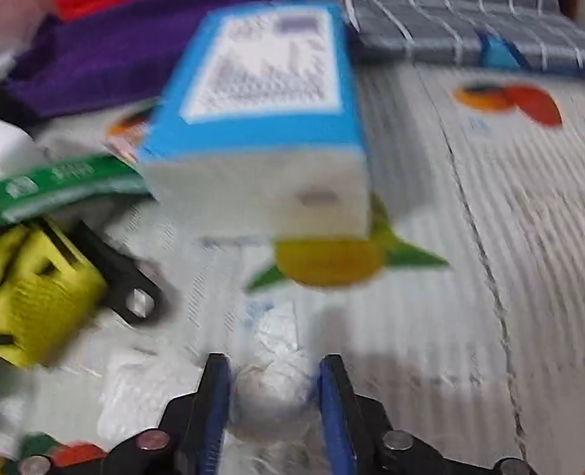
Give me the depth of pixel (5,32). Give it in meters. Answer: 0.362
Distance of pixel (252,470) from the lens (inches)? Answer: 4.7
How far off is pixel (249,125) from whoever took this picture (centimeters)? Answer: 14.5
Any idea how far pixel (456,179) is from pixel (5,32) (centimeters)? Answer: 54.8
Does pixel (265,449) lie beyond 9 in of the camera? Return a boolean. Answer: false
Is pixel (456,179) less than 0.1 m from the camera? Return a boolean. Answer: false
